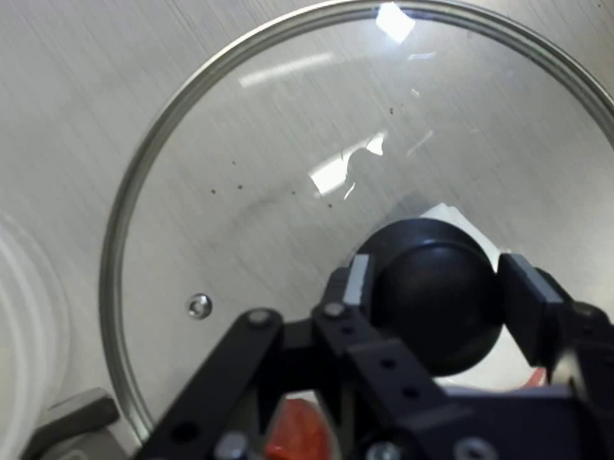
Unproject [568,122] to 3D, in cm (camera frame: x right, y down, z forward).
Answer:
(18.8, -7.7, 32.2)

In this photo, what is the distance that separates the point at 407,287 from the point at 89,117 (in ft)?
1.083

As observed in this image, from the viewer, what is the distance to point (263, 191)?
14.63 inches

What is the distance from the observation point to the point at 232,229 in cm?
38.0

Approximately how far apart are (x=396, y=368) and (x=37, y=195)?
394 millimetres

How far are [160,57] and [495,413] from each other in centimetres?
36.8

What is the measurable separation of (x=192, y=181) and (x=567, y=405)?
0.336 m

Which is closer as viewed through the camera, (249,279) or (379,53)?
(379,53)

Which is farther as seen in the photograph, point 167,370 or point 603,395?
point 167,370

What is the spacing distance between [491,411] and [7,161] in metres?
0.430

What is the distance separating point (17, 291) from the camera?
0.362m

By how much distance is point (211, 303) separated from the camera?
0.390 metres

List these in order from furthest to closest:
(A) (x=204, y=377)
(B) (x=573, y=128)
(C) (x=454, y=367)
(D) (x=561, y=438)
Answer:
(B) (x=573, y=128) > (C) (x=454, y=367) > (A) (x=204, y=377) > (D) (x=561, y=438)

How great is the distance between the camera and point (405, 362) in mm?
92

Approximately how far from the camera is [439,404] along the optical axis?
0.260 feet

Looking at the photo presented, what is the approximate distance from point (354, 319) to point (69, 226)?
1.147ft

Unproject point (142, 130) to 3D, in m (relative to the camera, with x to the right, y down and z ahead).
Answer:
(-0.129, -0.079, 0.384)

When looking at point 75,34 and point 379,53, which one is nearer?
point 379,53

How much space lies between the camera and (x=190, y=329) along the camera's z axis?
396 mm

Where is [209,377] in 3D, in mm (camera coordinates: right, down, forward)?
(-20, 30, 98)

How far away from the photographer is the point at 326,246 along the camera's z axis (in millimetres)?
367

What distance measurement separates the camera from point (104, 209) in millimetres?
395

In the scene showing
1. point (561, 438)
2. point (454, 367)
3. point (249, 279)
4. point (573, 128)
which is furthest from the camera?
point (249, 279)
